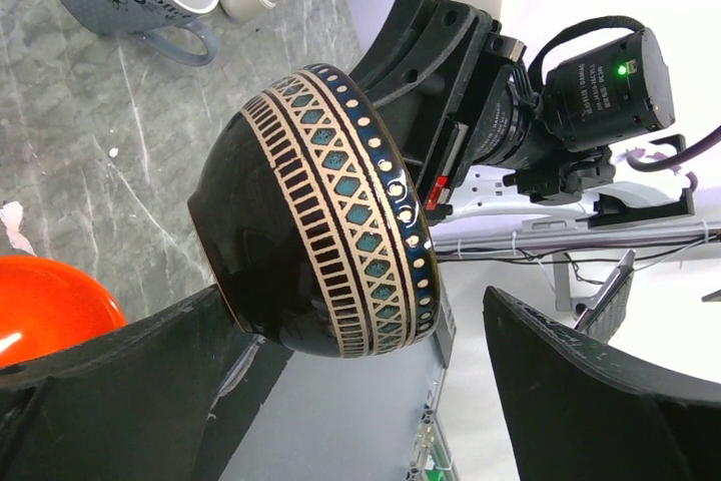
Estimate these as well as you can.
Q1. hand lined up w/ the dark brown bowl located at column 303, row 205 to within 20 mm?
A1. no

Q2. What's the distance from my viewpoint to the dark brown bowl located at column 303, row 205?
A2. 118 mm

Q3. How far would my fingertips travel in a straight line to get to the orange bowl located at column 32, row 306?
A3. 185 mm

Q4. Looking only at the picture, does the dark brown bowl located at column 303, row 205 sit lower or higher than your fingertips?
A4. higher

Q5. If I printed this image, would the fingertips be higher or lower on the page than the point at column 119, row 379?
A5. higher

